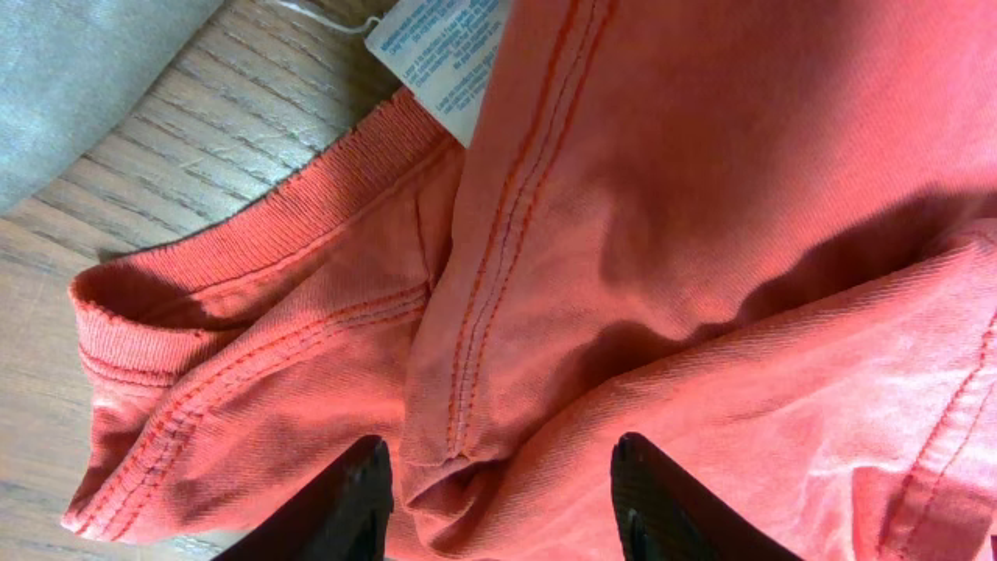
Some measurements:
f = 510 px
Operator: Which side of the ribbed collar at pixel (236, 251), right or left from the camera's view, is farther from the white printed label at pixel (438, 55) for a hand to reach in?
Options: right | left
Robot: left
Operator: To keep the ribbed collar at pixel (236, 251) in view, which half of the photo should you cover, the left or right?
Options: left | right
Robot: right
